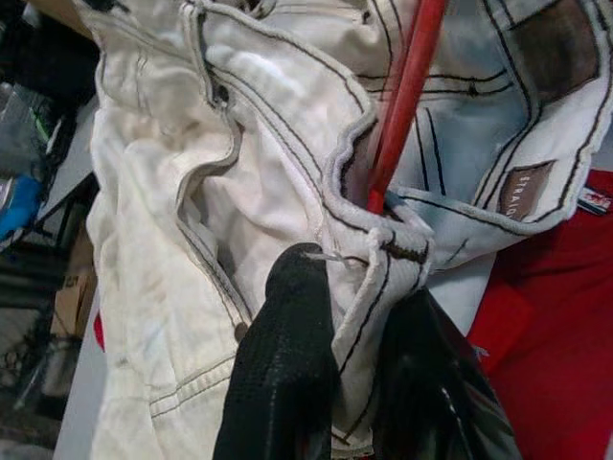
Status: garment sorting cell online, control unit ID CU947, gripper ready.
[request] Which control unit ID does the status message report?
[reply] The control unit ID is CU947.
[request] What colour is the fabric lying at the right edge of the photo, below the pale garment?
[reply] Red
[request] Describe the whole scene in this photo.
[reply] Pale denim-like clothing with dark contrast stitching is bunched up in front of the camera, with black gripper fingers at the bottom and a thin rod reaching in from the top. Red fabric lies on the right. The left background is dark and cluttered, with a small patch of blue.
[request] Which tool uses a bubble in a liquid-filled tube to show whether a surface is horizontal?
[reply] A spirit level
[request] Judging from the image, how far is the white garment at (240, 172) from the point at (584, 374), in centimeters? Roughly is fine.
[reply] 15
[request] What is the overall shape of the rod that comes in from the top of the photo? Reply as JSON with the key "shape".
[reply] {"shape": "long, straight and thin"}
